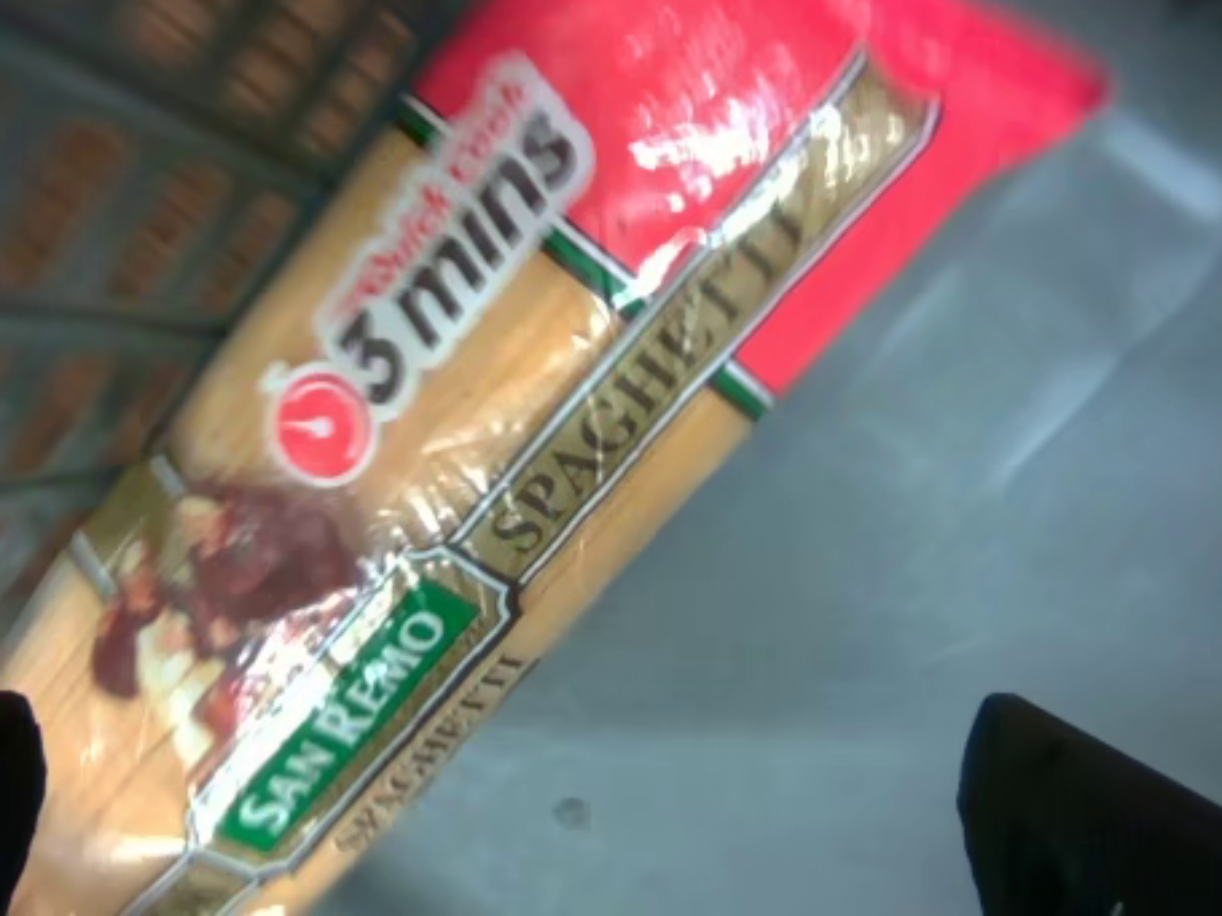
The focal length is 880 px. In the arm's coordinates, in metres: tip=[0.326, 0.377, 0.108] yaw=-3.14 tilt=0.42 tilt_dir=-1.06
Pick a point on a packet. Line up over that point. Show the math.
Packet: at (688, 146)
Spot straight below the gripper: (555, 593)
Error right in the image ≈ 0.021 m
Error up in the image ≈ 0.075 m
Image right, in the arm's axes = (cos(yaw), sin(yaw)) = (cos(-3.14), sin(-3.14)) = (-1.000, -0.002)
Image up, in the arm's axes = (-sin(yaw), cos(yaw)) = (0.002, -1.000)
Move = error right * image right + error up * image up = 0.021 * (-1.000, -0.002) + 0.075 * (0.002, -1.000) = (-0.021, -0.075) m
Target = tip + move = (0.326, 0.377) + (-0.021, -0.075) = (0.305, 0.302) m
Distance to move = sqrt((-0.021)^2 + (-0.075)^2) = 0.078 m
Lined up to begin with (within 0.02 m)? 0.078 >= 0.02, so no
